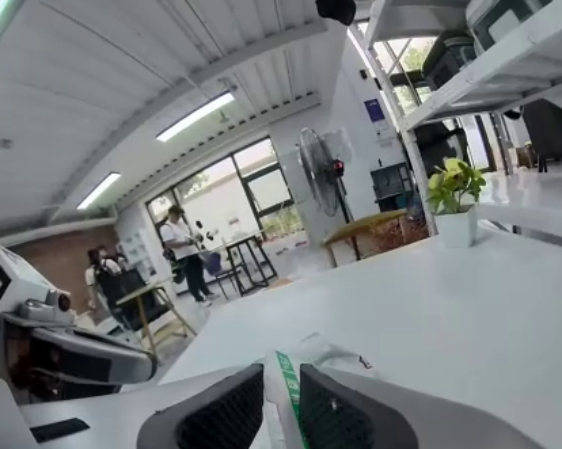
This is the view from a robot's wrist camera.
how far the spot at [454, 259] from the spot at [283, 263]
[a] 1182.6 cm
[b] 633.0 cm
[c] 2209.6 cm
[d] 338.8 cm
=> [d] 338.8 cm
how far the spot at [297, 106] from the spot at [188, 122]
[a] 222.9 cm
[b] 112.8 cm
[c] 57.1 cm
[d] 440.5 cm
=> [a] 222.9 cm
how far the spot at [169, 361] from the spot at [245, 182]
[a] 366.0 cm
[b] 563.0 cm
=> [a] 366.0 cm
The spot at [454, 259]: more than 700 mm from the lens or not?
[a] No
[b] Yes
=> [a] No
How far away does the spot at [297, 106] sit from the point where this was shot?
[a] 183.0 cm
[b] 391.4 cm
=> [b] 391.4 cm
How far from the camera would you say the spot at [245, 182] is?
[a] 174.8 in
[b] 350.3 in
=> [a] 174.8 in
